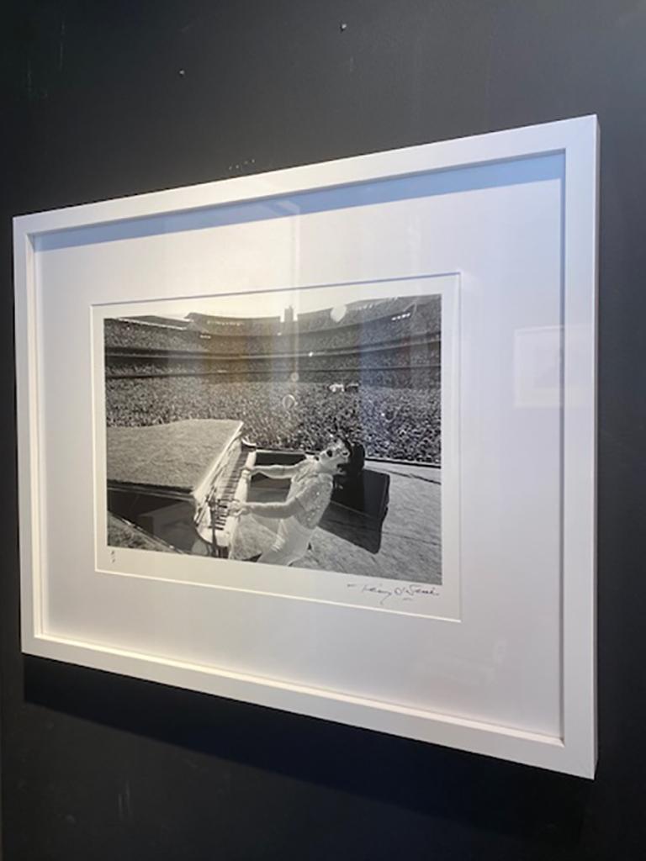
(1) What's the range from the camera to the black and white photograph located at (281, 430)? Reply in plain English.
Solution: Depth: 99.1 cm.
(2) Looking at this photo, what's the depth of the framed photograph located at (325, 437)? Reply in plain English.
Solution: Maybe 96.6 cm.
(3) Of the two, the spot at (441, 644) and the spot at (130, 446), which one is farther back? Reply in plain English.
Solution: The spot at (130, 446), by depth.
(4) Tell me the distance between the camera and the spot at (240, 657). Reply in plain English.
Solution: Roughly 102.1 cm from the viewpoint.
